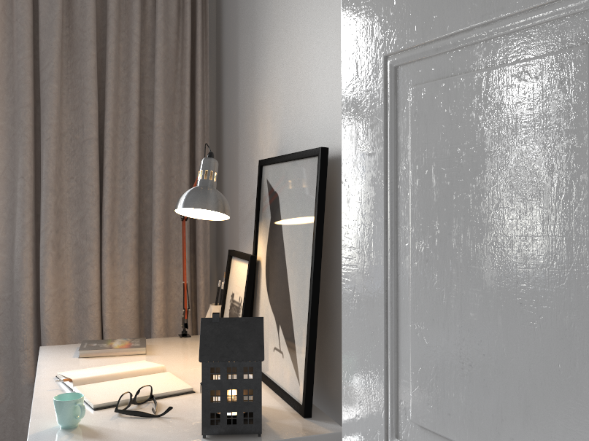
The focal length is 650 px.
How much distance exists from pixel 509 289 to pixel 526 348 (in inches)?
2.8

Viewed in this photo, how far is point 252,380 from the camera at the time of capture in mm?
1352

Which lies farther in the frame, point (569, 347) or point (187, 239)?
point (187, 239)

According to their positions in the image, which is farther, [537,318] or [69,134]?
[69,134]

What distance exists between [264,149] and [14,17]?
1075 millimetres

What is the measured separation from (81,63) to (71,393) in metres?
1.37

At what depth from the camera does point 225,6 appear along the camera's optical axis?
2.51 metres

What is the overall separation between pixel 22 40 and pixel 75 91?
9.8 inches

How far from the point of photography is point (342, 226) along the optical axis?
111 cm

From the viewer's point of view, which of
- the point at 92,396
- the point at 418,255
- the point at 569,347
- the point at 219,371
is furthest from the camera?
the point at 92,396

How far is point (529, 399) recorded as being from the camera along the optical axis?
2.52ft

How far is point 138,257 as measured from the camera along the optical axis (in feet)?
8.11

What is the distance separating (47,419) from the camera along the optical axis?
146 centimetres

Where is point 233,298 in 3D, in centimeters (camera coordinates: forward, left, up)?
(202, 19, -24)

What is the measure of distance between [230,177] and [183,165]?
0.20m

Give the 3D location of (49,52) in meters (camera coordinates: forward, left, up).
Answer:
(2.31, 0.88, 0.61)

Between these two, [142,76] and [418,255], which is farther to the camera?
[142,76]

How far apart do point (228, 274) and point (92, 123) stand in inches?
31.5

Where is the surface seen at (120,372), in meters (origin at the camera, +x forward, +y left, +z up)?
(1.75, 0.47, -0.41)

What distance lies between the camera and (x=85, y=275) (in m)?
2.38

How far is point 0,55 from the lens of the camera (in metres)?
2.30

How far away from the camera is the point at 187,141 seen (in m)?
2.51

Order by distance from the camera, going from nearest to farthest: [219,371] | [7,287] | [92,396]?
[219,371], [92,396], [7,287]
